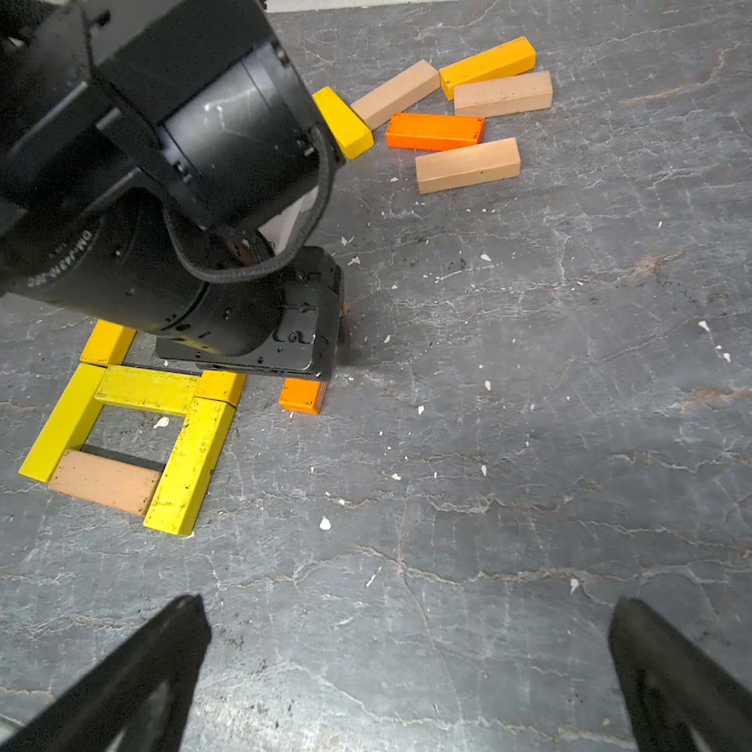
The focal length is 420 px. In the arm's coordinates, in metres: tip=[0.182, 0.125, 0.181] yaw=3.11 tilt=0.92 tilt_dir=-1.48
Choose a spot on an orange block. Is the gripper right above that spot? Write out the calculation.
Orange block: pixel (417, 131)
Where the gripper would land: (463, 602)
Offset right in the picture ~ -0.026 m
Offset up in the picture ~ 0.368 m
Picture right, in the arm's axes = (cos(yaw), sin(yaw)) = (cos(3.11), sin(3.11)) = (-1.000, 0.032)
Picture up, in the arm's axes = (-sin(yaw), cos(yaw)) = (-0.032, -1.000)
Move = offset right * picture right + offset up * picture up = -0.026 * (-1.000, 0.032) + 0.368 * (-0.032, -1.000) = (0.014, -0.369) m
Goal = tip + move = (0.182, 0.125) + (0.014, -0.369) = (0.196, -0.244) m
Length of the move = sqrt(0.014**2 + (-0.369)**2) = 0.369 m
Lined up (within 0.02 m)? 0.369 >= 0.02, so no
